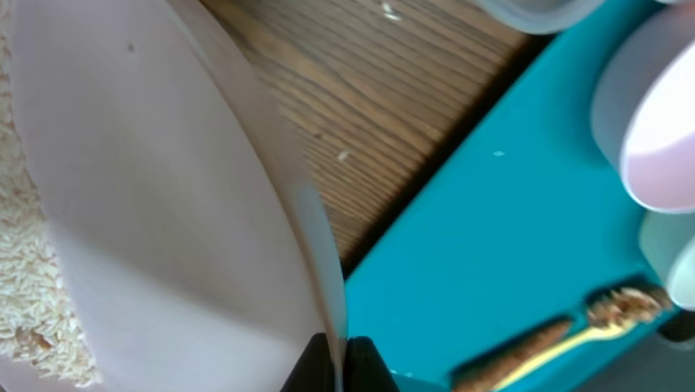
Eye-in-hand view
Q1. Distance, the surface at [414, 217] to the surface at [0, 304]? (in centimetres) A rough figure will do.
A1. about 21 centimetres

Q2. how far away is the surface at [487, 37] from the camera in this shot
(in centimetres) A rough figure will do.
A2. about 22 centimetres

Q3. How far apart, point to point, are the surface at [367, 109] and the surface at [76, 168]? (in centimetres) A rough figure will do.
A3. about 15 centimetres

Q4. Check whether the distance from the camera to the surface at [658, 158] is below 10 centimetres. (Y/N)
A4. N

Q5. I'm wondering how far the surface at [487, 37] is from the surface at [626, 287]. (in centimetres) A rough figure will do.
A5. about 27 centimetres

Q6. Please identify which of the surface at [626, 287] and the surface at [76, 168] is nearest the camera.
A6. the surface at [76, 168]

